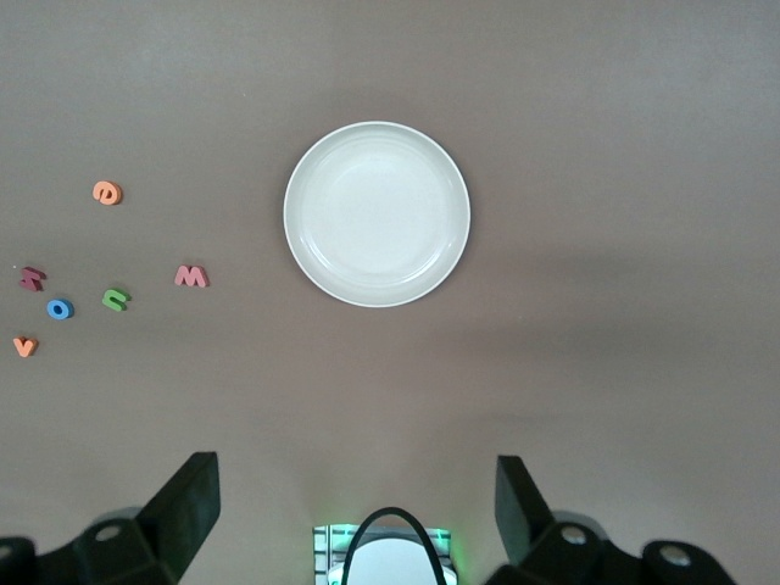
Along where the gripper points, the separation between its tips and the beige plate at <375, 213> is 372 millimeters.
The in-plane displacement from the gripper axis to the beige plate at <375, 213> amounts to 5 millimeters left and 106 millimeters up.
